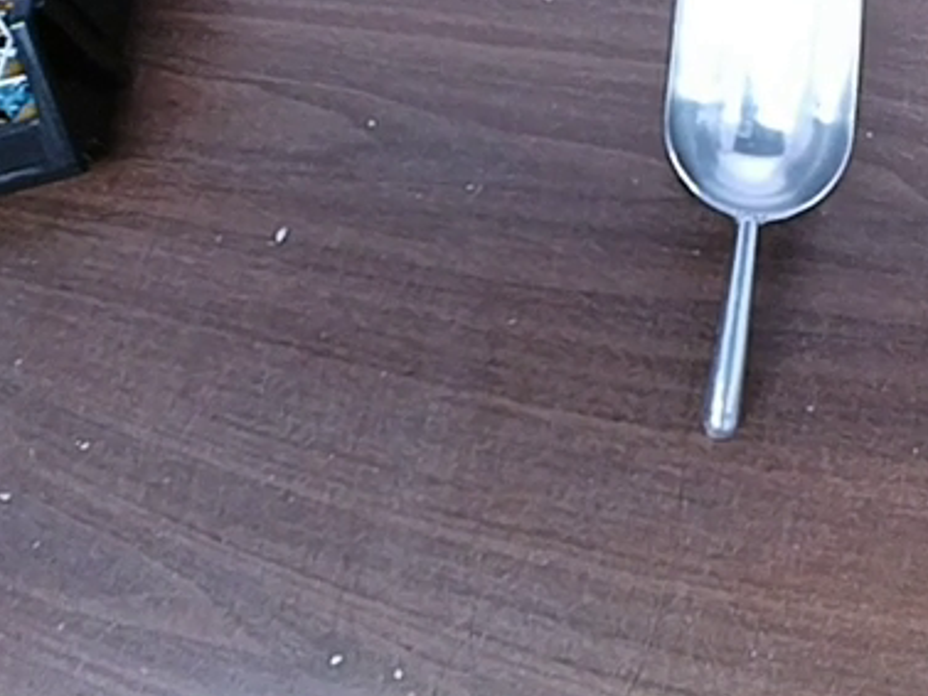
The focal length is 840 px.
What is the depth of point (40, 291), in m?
0.31
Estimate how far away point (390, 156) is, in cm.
29.7
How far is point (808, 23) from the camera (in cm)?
22.7
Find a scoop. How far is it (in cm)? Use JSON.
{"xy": [761, 11], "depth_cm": 22.9}
